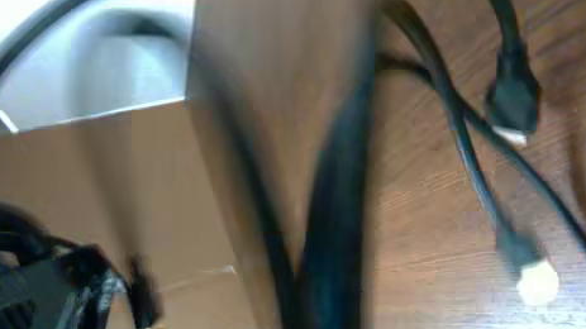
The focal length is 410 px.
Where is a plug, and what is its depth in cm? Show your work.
Pixel: (514, 91)
Endpoints: (512, 49), (512, 142)
Size in the image = 142 - 49 = 93 px
Real size ≈ 4.4 cm
Depth = focal length · real size / size in the image = 410 · 4.4 / 93 = 19.4 cm
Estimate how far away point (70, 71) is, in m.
0.750
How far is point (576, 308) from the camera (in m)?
0.200
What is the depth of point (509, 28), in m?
0.191
